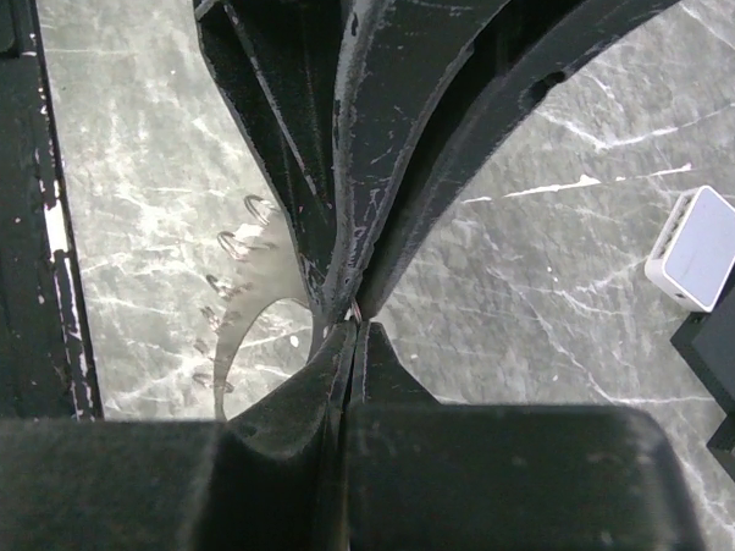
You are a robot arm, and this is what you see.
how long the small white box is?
Roughly 109 mm.
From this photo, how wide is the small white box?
It measures about 74 mm.
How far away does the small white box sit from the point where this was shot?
485 mm, roughly.
